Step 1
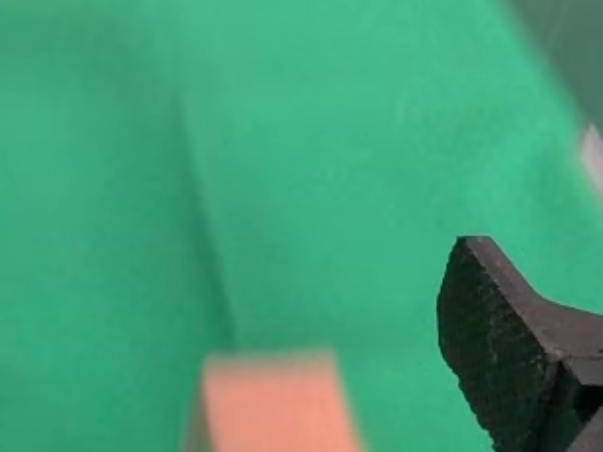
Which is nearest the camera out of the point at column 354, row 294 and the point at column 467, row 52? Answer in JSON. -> {"result": "point at column 354, row 294"}
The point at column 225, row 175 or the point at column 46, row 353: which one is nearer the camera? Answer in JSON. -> {"result": "point at column 46, row 353"}
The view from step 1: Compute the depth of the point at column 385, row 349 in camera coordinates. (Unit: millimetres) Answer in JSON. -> {"result_mm": 592}
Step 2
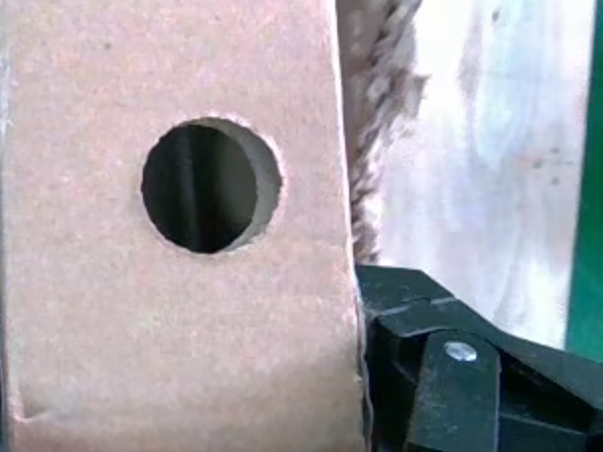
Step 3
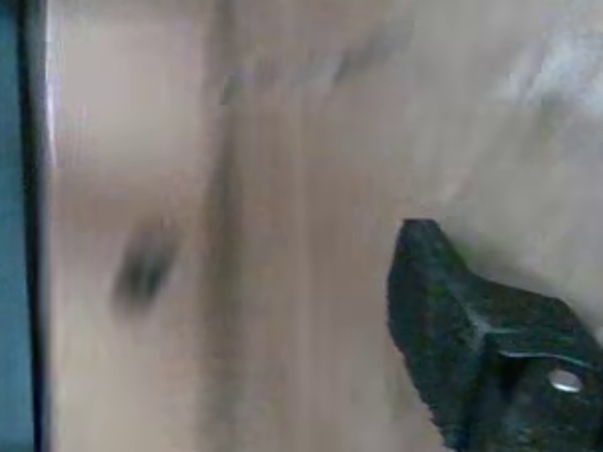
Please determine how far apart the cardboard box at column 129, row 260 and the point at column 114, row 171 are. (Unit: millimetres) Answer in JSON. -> {"result_mm": 33}
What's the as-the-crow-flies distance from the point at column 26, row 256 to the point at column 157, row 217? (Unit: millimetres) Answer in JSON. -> {"result_mm": 52}
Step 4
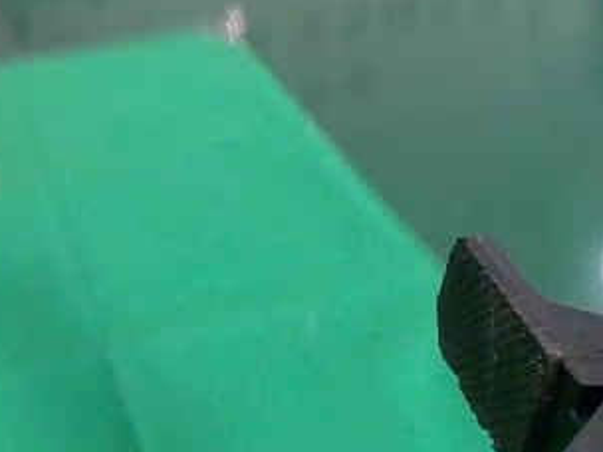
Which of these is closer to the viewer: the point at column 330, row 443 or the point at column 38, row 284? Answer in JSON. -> {"result": "point at column 330, row 443"}
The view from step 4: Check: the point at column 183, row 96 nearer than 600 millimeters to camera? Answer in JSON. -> {"result": false}
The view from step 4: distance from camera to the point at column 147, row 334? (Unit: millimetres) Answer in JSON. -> {"result_mm": 785}
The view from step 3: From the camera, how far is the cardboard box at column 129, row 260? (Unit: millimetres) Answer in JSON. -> {"result_mm": 303}
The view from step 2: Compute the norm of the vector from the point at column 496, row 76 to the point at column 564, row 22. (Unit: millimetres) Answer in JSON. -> {"result_mm": 113}
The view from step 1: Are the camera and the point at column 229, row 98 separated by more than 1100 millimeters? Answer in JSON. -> {"result": false}
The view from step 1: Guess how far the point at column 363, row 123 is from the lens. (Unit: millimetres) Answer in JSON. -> {"result_mm": 701}
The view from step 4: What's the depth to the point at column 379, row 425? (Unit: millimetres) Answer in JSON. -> {"result_mm": 723}
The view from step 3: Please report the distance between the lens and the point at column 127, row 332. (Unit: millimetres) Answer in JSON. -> {"result_mm": 308}
